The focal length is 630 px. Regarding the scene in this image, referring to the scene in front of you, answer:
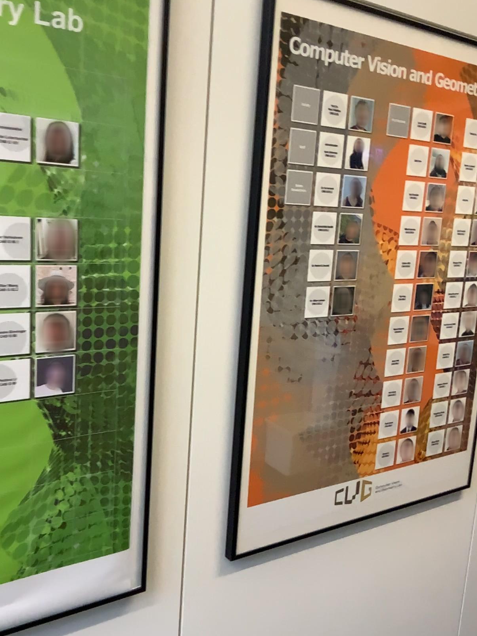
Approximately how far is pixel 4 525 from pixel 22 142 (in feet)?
2.29

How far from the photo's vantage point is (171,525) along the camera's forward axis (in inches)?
55.9

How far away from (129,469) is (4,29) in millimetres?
848

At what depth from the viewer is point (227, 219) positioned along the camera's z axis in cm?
136

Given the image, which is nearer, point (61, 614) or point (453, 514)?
point (61, 614)

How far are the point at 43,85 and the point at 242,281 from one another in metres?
0.57

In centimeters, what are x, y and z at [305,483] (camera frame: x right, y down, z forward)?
(17, 42, 161)

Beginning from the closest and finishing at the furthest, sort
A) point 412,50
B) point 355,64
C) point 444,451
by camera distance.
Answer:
point 355,64 < point 412,50 < point 444,451

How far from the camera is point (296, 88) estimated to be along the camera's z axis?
4.51ft

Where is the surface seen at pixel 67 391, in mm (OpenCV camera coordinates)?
(-325, 140, 1192)

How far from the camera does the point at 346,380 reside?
64.5 inches

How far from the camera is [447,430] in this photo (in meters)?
1.94

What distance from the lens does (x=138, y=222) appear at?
3.98 feet

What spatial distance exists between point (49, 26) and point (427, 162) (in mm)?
1016

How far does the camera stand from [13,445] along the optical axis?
1150 millimetres

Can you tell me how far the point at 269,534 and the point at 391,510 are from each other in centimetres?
46

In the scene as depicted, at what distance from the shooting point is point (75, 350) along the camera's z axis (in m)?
1.19

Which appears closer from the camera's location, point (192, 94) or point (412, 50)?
point (192, 94)

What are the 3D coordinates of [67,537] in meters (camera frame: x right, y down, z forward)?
(-0.34, 0.44, 1.25)

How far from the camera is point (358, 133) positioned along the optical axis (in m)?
1.50

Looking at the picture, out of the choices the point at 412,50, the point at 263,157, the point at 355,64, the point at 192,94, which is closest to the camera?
the point at 192,94

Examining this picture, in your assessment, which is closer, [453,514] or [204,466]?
[204,466]

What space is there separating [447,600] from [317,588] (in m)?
0.67
